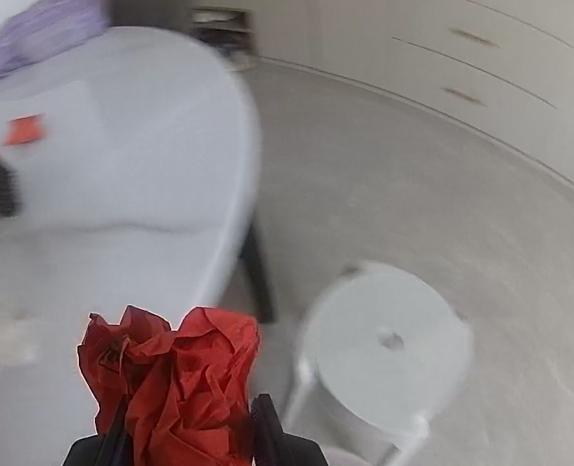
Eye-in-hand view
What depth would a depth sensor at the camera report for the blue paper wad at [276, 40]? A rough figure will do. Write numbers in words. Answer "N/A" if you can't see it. N/A
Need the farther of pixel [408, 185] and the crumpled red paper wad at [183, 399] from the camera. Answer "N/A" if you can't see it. pixel [408, 185]
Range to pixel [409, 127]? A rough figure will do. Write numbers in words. one hundred seventy-six centimetres
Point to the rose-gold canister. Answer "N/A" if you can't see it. N/A
